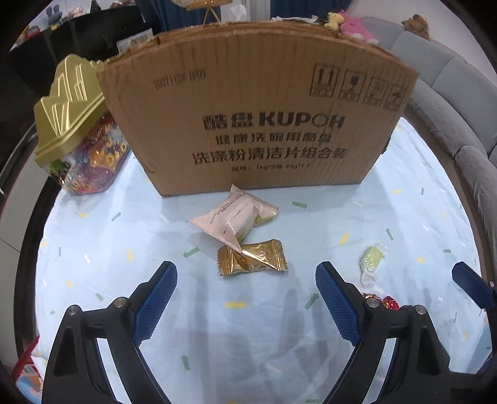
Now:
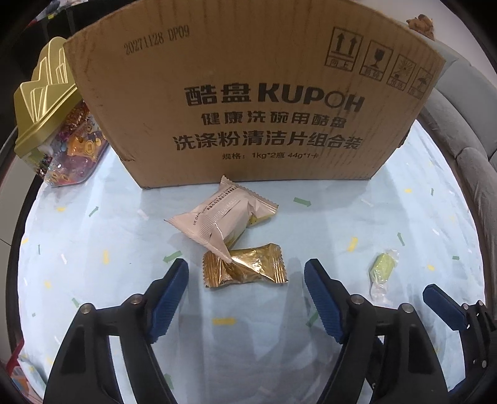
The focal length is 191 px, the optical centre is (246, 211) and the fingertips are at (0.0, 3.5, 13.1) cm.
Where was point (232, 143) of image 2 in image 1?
[239, 158]
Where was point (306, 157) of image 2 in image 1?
[300, 167]
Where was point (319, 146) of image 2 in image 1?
[311, 158]
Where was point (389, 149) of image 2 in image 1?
[373, 156]
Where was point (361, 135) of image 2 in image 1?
[346, 146]
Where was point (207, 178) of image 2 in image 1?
[219, 187]
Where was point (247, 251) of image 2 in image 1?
[253, 245]
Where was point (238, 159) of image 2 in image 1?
[245, 170]
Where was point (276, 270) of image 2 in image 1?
[278, 260]
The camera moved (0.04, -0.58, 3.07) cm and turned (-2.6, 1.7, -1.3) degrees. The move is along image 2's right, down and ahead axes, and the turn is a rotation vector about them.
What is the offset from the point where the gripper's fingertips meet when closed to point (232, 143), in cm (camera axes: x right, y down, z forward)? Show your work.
Match in image 1: (239, 158)
Lens distortion: small
Without the rotation = (239, 158) rotated by (2.6, -1.7, 1.3) degrees = (235, 148)
Parallax in y = 148 - 143 = 5 px, too small to triangulate
Estimated depth ≈ 12.1 cm
Right of the camera ≈ -0.9 cm
Down from the camera ≈ -4.5 cm
From the fingertips = (right, down, depth) - fingertips = (-0.9, -4.5, 12.1) - (0.0, 3.5, 13.1) = (-0.9, -8.0, -1.0) cm
If I closed now, would that point be between the fingertips? no
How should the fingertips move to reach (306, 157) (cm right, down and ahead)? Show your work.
Match in image 1: (300, 167)
Lens distortion: small
Without the rotation = (300, 167) rotated by (2.6, -1.7, 1.3) degrees = (296, 159)
Parallax in x = 296 - 306 = -10 px
Pixels from centre = 296 - 246 = 50 px
Depth = (focal length × move right - pixels from centre × move ahead) / parallax = (191 × 0.04 - 50 × 3.07) / (-10) = (7.64 - 153.5) / (-10) = -145.86 / (-10) = 14.6 cm
Right of the camera ≈ 4.9 cm
Down from the camera ≈ -4.4 cm
From the fingertips = (right, down, depth) - fingertips = (4.9, -4.4, 14.6) - (0.0, 3.5, 13.1) = (4.9, -7.9, 1.5) cm
If I closed now, would that point be between the fingertips? no
